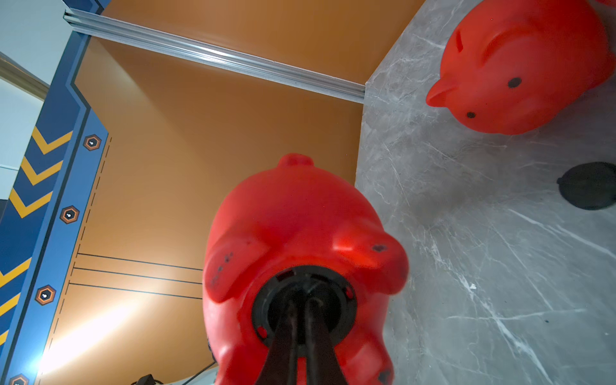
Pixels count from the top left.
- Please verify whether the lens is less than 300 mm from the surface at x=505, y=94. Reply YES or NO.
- YES
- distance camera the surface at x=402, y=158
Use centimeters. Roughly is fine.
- 43 cm
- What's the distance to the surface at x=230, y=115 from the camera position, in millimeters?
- 693 mm
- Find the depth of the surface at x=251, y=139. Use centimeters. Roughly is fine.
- 70 cm
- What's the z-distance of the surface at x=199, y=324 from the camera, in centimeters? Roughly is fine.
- 61 cm
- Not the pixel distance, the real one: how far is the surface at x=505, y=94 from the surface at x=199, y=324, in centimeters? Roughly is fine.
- 77 cm
